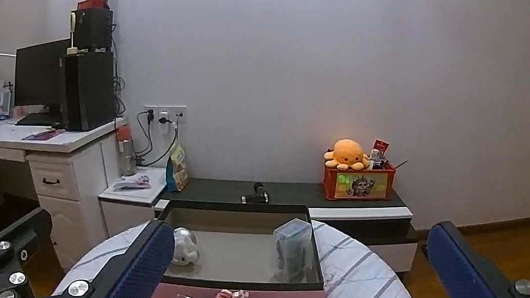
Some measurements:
Would a 20 inches slot accommodate the orange plush at [347, 154] widthwise? Yes or no?

Yes.

How far away from the viewer does the orange plush at [347, 154] sit? Reply in plain English.

The camera is separated from the orange plush at [347, 154] by 54.1 inches.

How far off is the pink-sided box at [240, 254] from whoever took this picture? Reply in plain English.

The picture puts the pink-sided box at [240, 254] at a depth of 19.4 inches.

How far would I have to move to get from the pink-sided box at [240, 254] to the orange plush at [347, 154] in a straight line? Reply in plain English.

Measured point to point, the pink-sided box at [240, 254] and the orange plush at [347, 154] are 37.2 inches apart.

